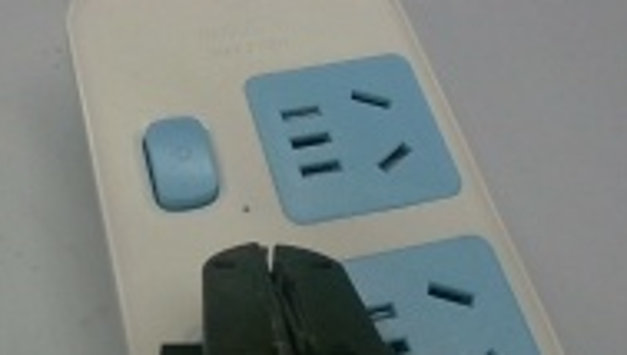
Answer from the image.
Along the camera's viewing axis, the spot at pixel column 558, row 87 is 196 mm out.
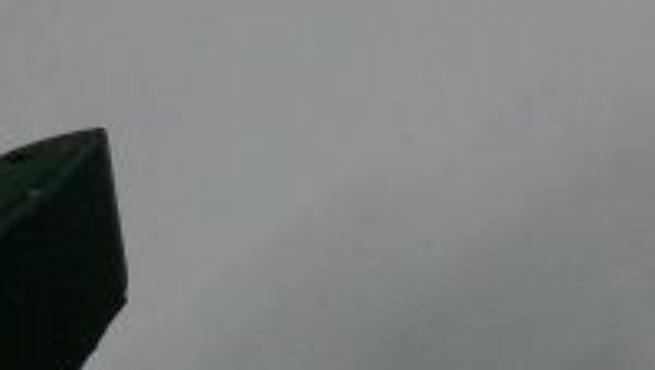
Along the camera's viewing axis, the spot at pixel column 476, row 263 is 154 mm out.
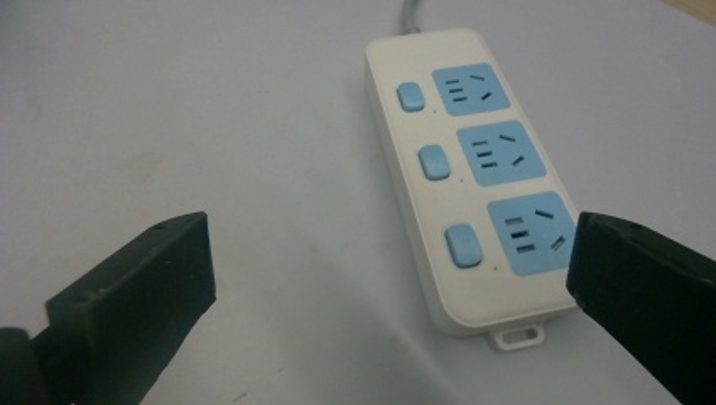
Along the camera's viewing axis, the spot at pixel column 394, row 385 is 153 mm out.
